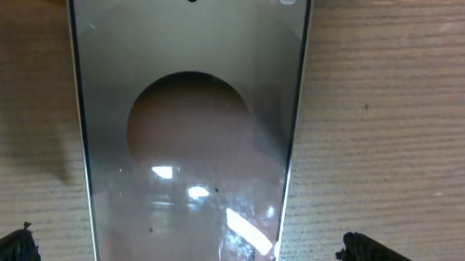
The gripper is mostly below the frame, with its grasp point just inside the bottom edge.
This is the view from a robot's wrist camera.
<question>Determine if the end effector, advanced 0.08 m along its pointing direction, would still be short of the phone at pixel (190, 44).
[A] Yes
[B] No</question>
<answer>[B]</answer>
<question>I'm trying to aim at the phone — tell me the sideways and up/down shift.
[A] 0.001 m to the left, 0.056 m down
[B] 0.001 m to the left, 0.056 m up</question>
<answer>[B]</answer>
